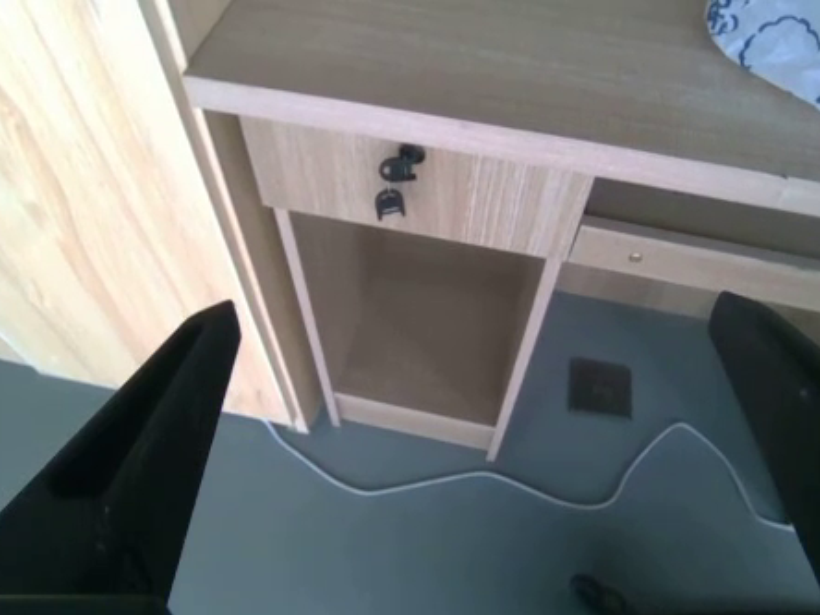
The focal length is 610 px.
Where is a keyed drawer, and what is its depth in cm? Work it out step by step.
Location: (486, 202)
Edges: (252, 159), (579, 219)
Size in the image = sqrt((579 - 252)^2 + (219 - 159)^2) = 332 px
Real size ≈ 29.6 cm
Distance = focal length * real size / size in the image = 610 * 29.6 / 332 = 54.4 cm
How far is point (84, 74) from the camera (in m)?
0.477
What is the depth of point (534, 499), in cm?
106.1
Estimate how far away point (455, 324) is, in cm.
107.5
